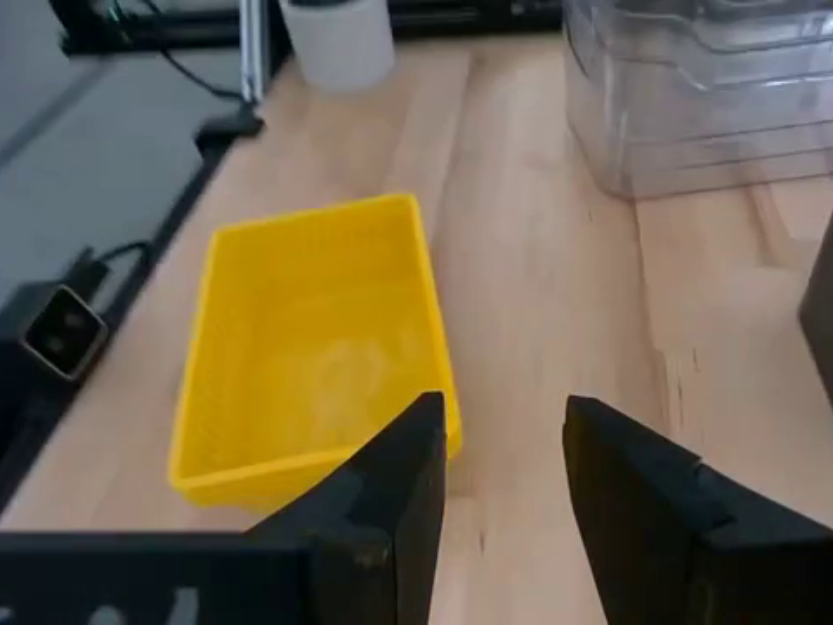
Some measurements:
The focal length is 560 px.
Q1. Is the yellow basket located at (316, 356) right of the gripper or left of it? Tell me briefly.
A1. Measured against the claw, the yellow basket lies left.

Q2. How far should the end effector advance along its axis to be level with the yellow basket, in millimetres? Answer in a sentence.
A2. The approach-axis offset between the TCP and the yellow basket is 201 mm.

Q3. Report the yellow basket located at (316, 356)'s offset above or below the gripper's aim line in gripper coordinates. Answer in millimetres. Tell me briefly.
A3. Move the gripper 80 mm down.

